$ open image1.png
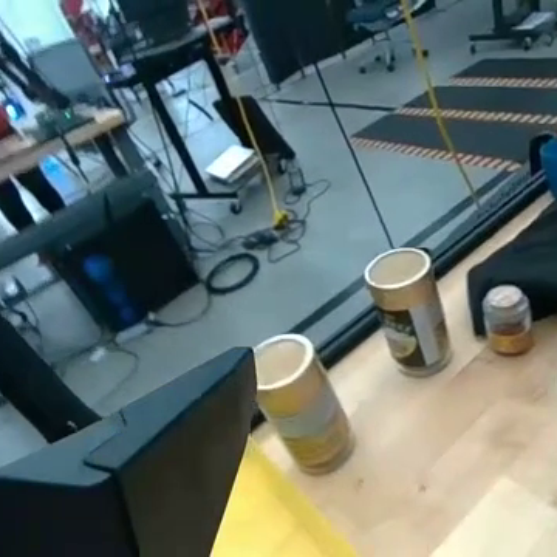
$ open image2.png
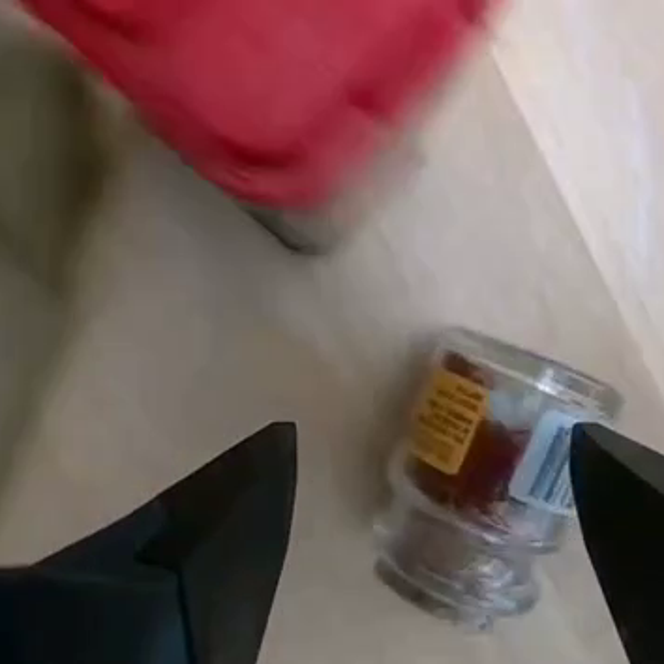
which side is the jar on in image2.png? right
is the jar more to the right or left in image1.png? right
